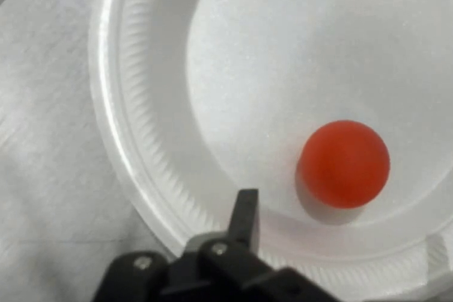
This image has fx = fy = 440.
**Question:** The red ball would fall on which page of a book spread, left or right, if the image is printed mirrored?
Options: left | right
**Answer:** left

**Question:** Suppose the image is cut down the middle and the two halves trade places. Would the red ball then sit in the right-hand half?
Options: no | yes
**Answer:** no

